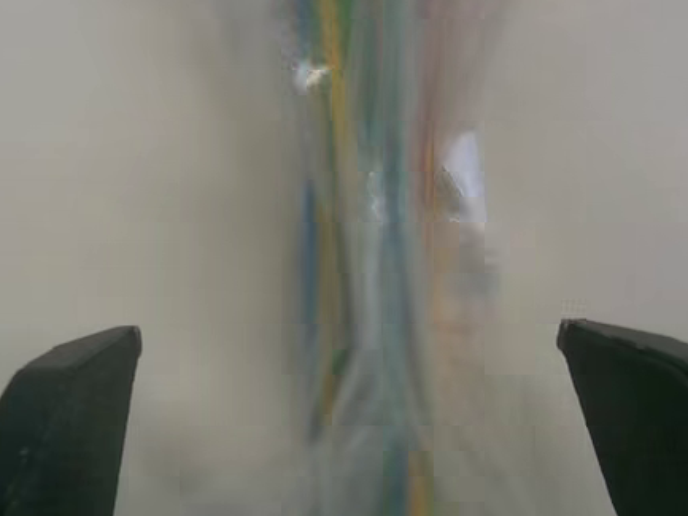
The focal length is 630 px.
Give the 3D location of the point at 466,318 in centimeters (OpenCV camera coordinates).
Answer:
(2.2, 1.1, 11.6)

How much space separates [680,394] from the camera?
0.247 ft

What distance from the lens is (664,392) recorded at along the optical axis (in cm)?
7.8

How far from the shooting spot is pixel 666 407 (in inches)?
3.06

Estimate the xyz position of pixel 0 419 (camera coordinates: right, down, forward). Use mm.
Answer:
(-37, 18, 64)

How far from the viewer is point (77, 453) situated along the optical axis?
0.069 metres

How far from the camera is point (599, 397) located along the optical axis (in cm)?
9.3

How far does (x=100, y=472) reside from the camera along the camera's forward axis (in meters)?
0.077

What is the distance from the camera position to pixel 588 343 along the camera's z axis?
98 mm

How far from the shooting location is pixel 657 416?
0.261ft

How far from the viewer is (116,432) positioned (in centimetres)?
8.5
